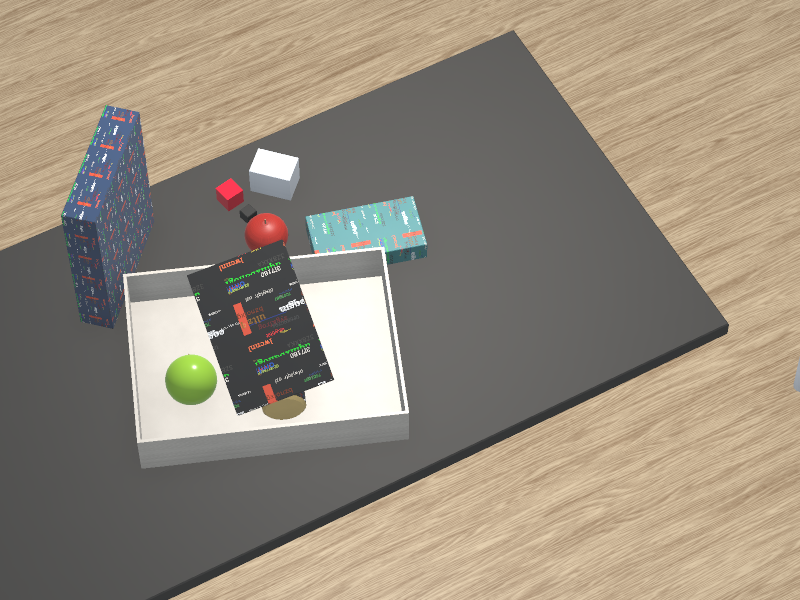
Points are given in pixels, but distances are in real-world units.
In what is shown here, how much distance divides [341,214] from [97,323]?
1.365 feet

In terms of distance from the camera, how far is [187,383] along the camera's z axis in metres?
3.967

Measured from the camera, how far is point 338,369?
4.061 metres

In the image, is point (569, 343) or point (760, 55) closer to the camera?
point (569, 343)

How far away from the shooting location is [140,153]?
13.257 feet

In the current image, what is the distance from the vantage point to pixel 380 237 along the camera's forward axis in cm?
415.6

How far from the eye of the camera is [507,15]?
18.165ft

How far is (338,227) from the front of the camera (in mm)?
4166

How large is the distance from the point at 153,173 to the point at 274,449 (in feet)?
4.776

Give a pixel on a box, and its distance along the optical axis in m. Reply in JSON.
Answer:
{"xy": [274, 174], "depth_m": 4.201}

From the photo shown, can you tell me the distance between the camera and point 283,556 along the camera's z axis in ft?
15.875

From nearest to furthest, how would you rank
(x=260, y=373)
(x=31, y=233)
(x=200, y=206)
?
(x=260, y=373) → (x=200, y=206) → (x=31, y=233)

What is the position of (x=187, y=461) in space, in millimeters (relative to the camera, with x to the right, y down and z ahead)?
(-315, 239, 3968)

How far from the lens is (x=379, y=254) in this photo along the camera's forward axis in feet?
13.470

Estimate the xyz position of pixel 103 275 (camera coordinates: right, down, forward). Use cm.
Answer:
(-44.1, -3.6, 398.4)

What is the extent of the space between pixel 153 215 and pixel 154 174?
1.120 metres

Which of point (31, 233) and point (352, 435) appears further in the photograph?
point (31, 233)

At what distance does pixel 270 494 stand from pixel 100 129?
1.953 ft
